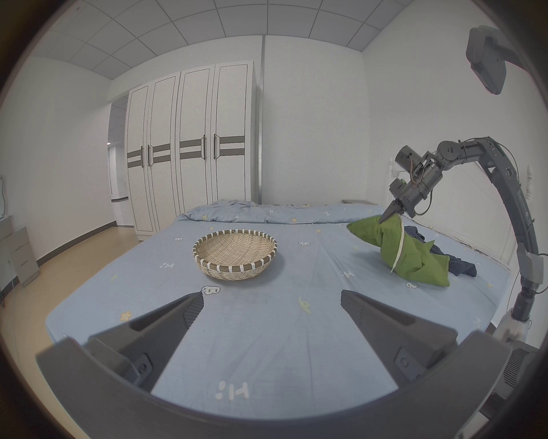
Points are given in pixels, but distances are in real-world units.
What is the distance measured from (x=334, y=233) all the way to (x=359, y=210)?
46.2 cm

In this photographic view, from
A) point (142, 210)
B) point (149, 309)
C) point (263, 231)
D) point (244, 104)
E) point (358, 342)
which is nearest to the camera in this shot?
point (358, 342)

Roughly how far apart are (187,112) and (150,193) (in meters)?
0.970

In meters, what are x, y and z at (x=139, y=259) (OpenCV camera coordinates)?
(-0.534, 0.156, 0.452)

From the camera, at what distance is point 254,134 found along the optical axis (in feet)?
4.963

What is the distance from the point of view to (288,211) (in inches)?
40.17

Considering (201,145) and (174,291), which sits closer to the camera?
(174,291)

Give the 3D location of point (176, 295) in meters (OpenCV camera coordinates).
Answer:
(-0.255, 0.200, 0.321)

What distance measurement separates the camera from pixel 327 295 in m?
0.353

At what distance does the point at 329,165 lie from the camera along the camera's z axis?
73.55 inches

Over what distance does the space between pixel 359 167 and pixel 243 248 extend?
81.48 inches

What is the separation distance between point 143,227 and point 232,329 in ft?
6.424

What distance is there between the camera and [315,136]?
5.745 feet

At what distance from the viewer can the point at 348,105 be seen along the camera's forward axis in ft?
5.272

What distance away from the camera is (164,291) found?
327 mm

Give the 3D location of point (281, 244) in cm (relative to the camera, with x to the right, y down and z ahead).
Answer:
(3.7, 10.8, 64.5)

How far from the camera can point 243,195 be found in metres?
1.437

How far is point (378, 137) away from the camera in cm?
153.2

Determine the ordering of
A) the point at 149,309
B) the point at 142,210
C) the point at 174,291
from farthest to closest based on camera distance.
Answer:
1. the point at 142,210
2. the point at 174,291
3. the point at 149,309

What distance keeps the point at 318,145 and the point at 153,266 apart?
6.728 ft

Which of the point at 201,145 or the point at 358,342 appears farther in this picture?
the point at 201,145

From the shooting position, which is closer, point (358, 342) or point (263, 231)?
point (358, 342)

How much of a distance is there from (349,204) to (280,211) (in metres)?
0.655
